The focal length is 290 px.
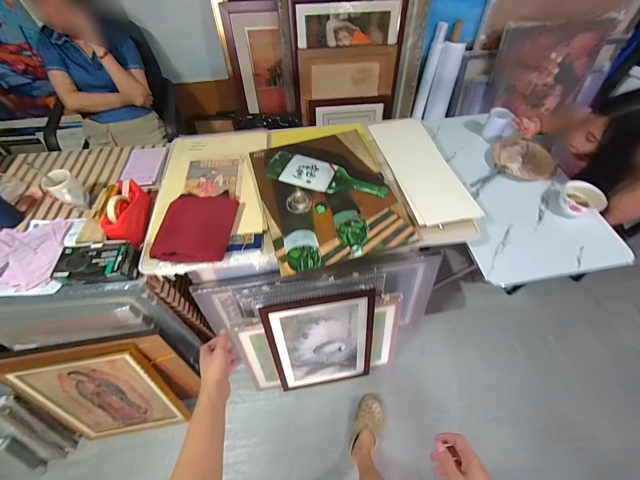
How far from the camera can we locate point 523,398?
4.416 ft

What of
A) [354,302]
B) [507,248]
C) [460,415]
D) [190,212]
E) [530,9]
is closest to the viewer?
[190,212]

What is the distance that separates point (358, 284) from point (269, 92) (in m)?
1.23

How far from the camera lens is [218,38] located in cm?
151.5

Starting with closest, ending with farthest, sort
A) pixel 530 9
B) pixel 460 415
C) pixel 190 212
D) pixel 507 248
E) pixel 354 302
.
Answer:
1. pixel 190 212
2. pixel 354 302
3. pixel 507 248
4. pixel 460 415
5. pixel 530 9

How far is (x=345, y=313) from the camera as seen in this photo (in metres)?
1.05

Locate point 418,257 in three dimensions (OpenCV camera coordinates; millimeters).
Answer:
(374, 68, 1104)

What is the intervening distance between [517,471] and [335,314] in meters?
1.06

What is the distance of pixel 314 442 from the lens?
1.25 metres

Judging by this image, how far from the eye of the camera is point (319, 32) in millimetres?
1431

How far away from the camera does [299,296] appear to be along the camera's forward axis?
103.6 cm

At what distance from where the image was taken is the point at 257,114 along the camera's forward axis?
5.567 feet

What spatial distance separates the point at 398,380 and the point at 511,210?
89.8 centimetres

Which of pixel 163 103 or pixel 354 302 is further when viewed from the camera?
pixel 163 103

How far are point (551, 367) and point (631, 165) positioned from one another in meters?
0.98

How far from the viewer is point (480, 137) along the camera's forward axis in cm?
122.9

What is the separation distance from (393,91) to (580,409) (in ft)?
6.12

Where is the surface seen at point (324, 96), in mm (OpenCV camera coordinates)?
(23, -792, 1610)

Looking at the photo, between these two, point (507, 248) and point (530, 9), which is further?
point (530, 9)

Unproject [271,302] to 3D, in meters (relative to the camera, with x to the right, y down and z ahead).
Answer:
(-0.172, 0.221, 1.029)

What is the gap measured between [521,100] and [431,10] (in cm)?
75.9

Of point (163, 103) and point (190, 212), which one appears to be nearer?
point (190, 212)

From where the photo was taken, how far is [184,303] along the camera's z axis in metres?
1.05
